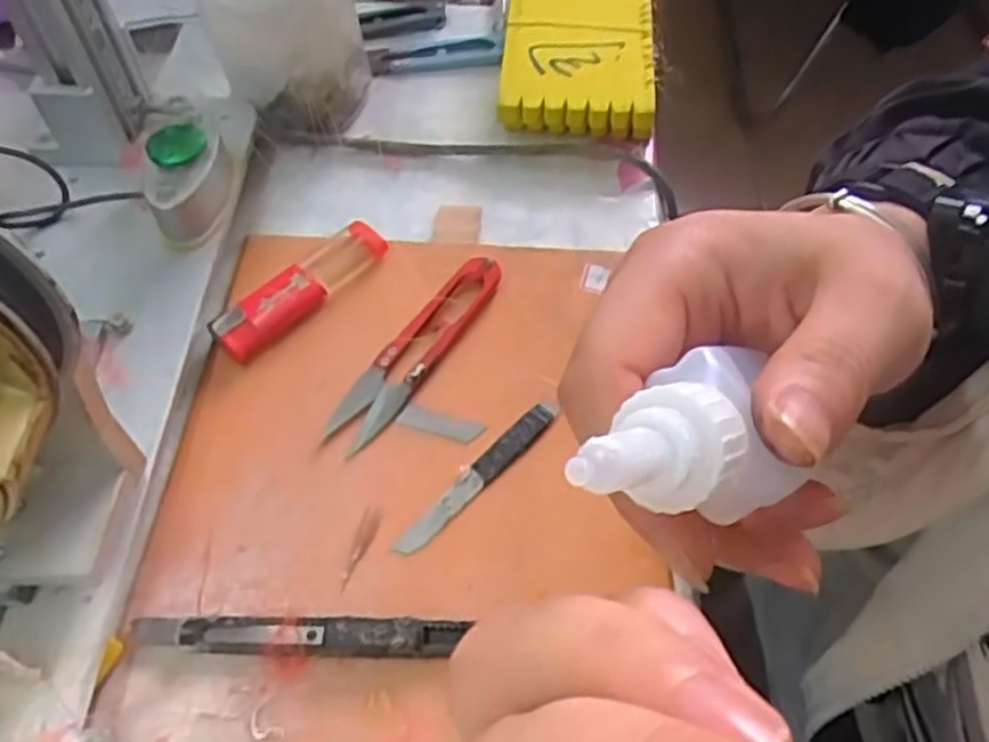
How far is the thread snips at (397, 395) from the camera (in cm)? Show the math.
Opposite edges: (481, 256), (324, 443)
True size across the line of sight ≈ 10.1 cm
Apparent size = sqrt((481 - 324)^2 + (443 - 256)^2) = 244 px
Focal length ≈ 820 px
Distance from the camera = focal length * true size / apparent size = 820 * 10.1 / 244 = 33.9 cm
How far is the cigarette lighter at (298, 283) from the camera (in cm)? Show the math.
Opposite edges: (223, 349), (376, 231)
True size across the line of sight ≈ 8.4 cm
Apparent size = sqrt((376 - 223)^2 + (349 - 231)^2) = 193 px
Distance from the camera = focal length * true size / apparent size = 820 * 8.4 / 193 = 35.7 cm
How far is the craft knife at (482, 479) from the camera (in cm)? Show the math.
Opposite edges: (397, 552), (555, 403)
True size across the line of sight ≈ 8.3 cm
Apparent size = sqrt((555 - 397)^2 + (552 - 403)^2) = 217 px
Distance from the camera = focal length * true size / apparent size = 820 * 8.3 / 217 = 31.4 cm
